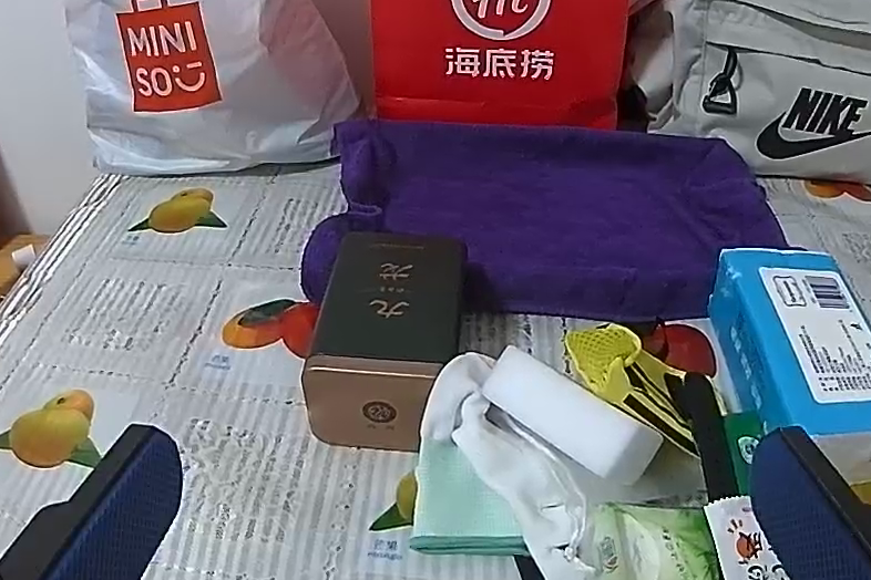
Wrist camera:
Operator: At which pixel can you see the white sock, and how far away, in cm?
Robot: 497,449, 31.9 centimeters
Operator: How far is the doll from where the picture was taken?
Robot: not in the image
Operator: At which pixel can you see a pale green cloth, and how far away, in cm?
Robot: 458,505, 31.8 centimeters
